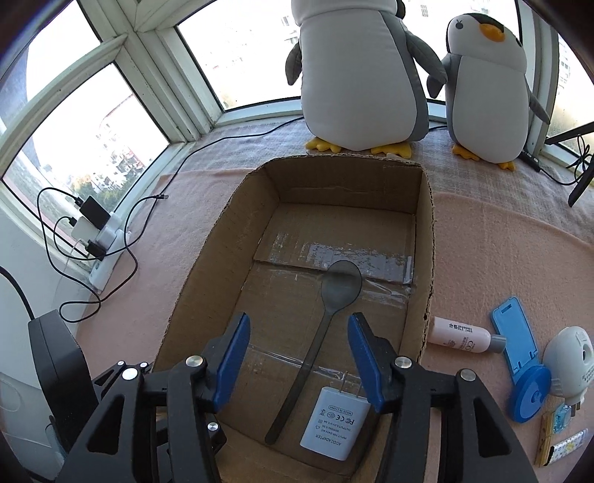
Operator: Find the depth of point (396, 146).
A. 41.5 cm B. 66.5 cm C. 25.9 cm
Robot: C
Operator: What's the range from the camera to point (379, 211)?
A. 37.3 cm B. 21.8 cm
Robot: B
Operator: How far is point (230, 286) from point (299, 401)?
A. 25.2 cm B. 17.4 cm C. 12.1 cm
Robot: C
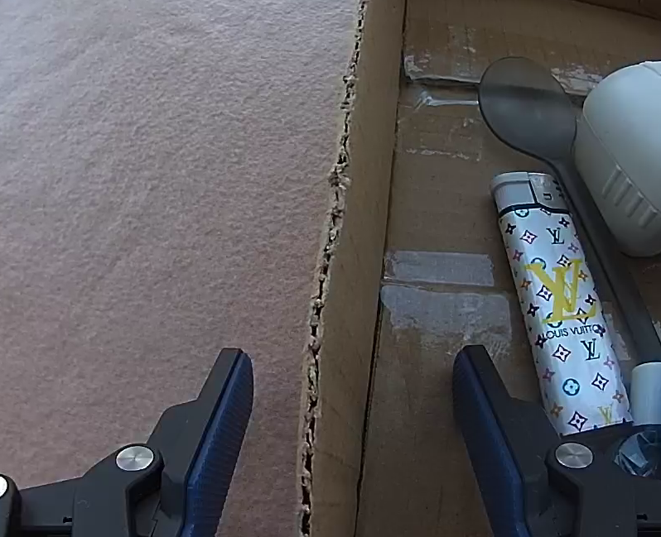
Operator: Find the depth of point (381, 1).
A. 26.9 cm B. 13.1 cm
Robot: B
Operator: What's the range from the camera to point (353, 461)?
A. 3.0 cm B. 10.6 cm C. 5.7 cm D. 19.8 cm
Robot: B
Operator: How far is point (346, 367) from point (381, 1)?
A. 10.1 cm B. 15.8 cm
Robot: A
